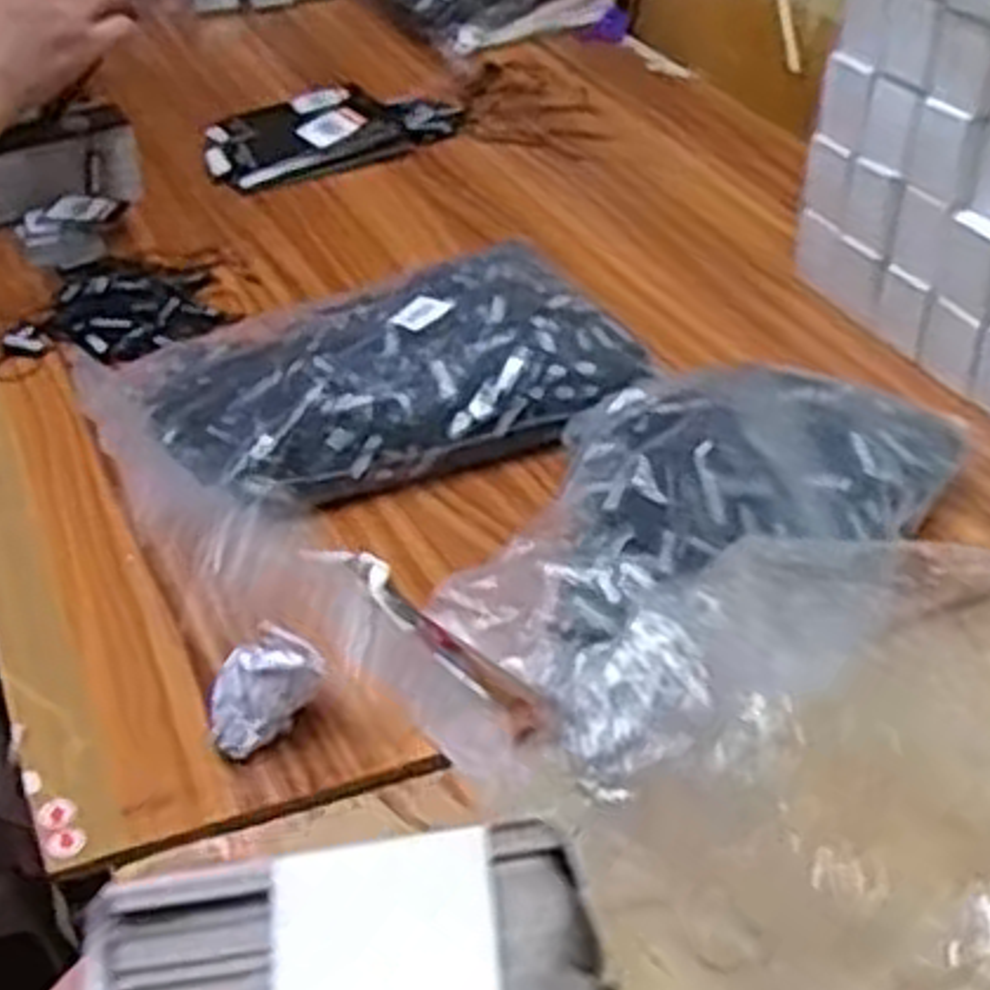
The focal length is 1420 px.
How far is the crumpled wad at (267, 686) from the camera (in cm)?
56.1
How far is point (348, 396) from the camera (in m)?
0.717
